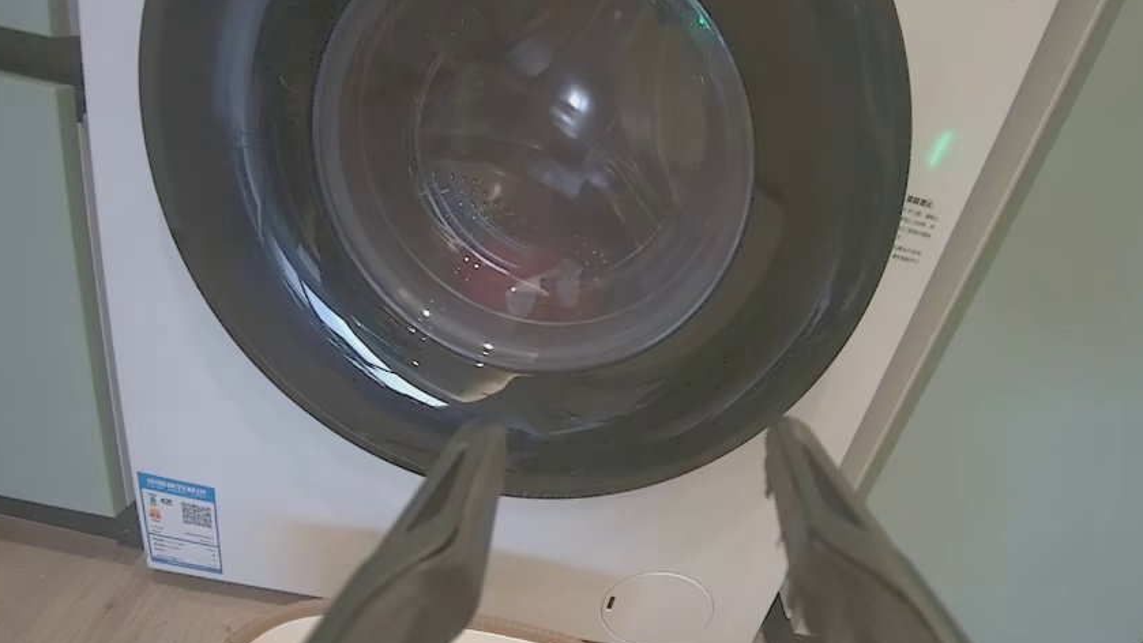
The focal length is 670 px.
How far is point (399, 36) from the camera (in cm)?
43.4
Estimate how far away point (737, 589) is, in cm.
65.4
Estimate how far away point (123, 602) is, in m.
0.64
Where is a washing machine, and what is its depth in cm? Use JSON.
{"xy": [540, 142], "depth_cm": 47.2}
